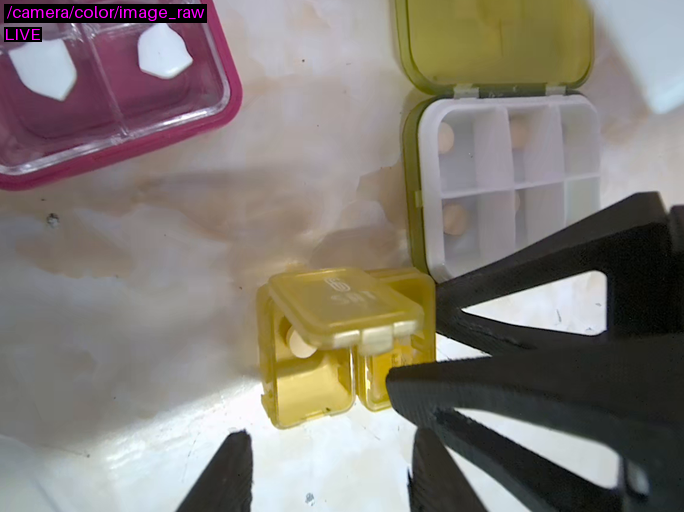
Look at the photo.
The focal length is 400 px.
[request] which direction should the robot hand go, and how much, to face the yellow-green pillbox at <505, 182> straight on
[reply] right by 77 mm and up by 29 mm
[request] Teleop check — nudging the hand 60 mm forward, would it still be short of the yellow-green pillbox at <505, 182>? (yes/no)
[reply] yes
